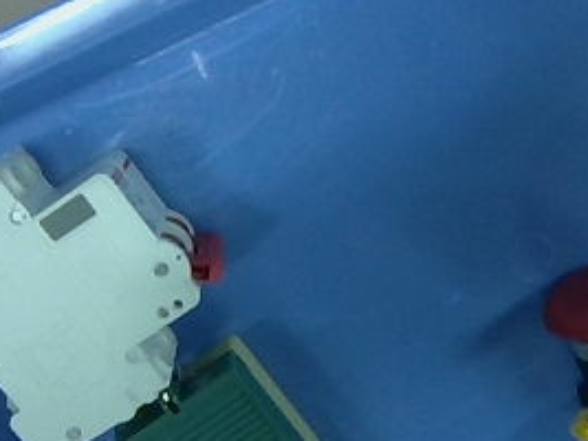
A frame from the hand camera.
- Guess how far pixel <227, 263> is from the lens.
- ~0.320m.
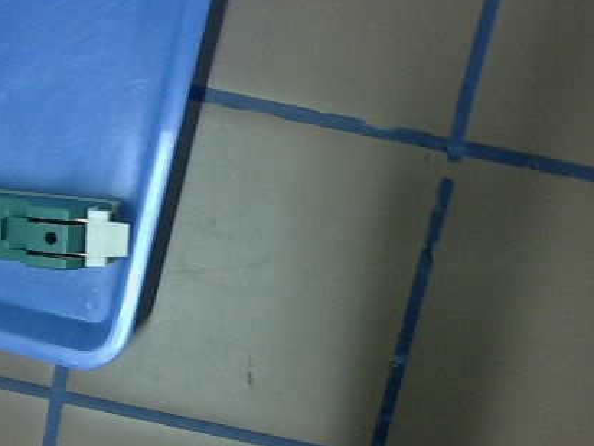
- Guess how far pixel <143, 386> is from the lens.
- ~0.488m.
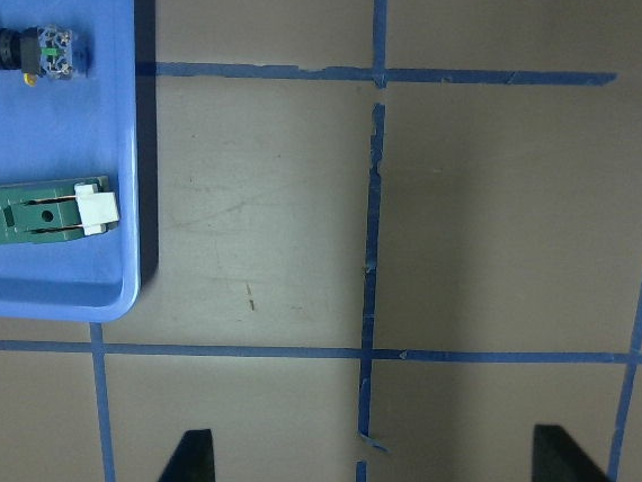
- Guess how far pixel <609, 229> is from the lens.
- ~0.436m.
